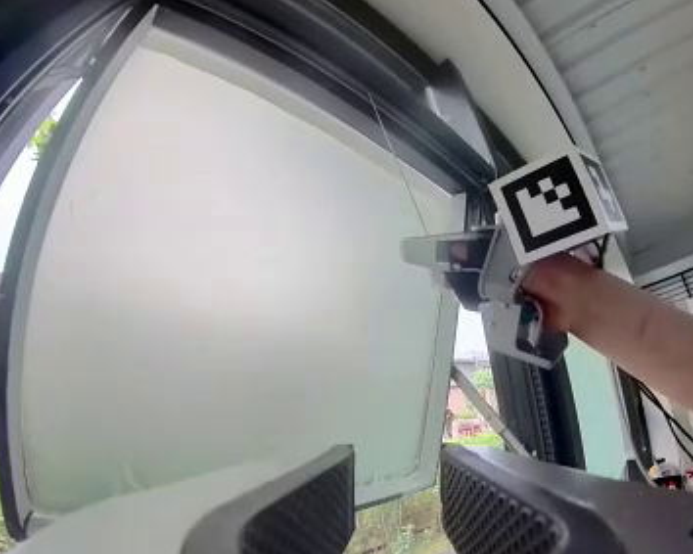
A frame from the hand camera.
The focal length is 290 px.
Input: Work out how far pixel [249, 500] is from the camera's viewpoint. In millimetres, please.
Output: ~65 millimeters
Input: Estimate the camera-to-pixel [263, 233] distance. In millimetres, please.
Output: ~486 millimeters
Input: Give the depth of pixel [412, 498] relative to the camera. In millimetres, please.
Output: ~541 millimeters
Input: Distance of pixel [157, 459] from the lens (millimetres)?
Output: ~356 millimeters
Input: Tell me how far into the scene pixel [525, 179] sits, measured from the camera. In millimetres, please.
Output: ~175 millimeters
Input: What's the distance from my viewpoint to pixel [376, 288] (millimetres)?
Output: ~607 millimeters
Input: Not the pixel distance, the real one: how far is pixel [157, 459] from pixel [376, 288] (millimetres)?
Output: ~486 millimeters
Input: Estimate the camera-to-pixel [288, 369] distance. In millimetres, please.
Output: ~485 millimeters
